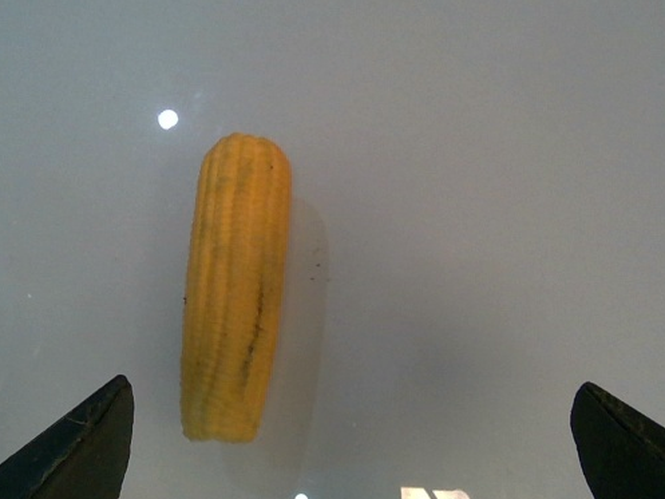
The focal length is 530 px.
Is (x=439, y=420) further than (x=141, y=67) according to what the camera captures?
No

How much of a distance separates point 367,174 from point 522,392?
150mm

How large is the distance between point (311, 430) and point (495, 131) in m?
0.206

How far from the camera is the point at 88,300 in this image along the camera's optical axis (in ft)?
0.993

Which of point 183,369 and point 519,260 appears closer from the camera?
point 183,369

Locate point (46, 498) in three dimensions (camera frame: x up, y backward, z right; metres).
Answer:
(-0.033, -0.068, -0.038)

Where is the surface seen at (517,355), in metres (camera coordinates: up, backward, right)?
(-0.057, -0.286, 0.099)

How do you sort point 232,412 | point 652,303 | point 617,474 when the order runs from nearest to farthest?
point 617,474 < point 232,412 < point 652,303

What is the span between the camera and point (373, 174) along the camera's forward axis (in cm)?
32.2

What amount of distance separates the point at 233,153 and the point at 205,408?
123 millimetres

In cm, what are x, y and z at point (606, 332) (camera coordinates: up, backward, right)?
(-4.5, -28.9, 14.7)

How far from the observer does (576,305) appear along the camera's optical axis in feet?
0.965

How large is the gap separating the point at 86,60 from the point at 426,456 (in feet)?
1.090

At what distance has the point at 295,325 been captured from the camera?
292 millimetres

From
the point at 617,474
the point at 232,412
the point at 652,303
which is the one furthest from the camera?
the point at 652,303

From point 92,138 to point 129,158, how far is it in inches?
1.20

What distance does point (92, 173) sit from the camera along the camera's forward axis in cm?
33.1

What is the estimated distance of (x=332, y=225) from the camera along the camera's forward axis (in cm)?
31.1

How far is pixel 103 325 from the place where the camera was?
0.297m

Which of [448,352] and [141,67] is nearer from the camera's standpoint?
[448,352]

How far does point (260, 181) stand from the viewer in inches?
10.23

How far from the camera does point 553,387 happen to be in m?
0.281

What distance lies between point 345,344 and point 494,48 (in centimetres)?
21.2
